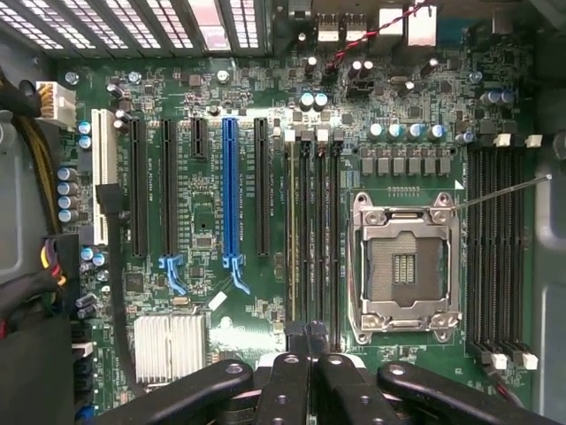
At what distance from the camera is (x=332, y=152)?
0.230m

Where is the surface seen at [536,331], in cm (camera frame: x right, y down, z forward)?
(17.5, 7.9, 23.6)

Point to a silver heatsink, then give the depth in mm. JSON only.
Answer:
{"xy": [168, 345], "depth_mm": 228}

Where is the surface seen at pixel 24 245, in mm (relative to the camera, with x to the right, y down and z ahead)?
(-157, 17, 209)

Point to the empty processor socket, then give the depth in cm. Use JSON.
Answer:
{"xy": [405, 265], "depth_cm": 23.5}

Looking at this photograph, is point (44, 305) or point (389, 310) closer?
point (44, 305)

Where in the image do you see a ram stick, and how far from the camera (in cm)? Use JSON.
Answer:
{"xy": [292, 230], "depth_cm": 23.3}

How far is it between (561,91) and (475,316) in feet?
0.504

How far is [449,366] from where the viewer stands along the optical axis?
240mm

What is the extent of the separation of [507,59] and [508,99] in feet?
0.101

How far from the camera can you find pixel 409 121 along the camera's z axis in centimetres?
23.5

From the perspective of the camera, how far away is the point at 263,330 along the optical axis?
0.237m

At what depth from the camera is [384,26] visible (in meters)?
0.188

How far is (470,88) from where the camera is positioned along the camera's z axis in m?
0.236

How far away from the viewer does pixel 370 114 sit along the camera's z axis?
23.4cm

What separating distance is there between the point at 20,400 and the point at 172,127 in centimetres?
17.1

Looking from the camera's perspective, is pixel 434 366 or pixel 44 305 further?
pixel 434 366

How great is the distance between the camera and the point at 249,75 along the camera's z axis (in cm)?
23.3

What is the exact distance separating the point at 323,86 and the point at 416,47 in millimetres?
61
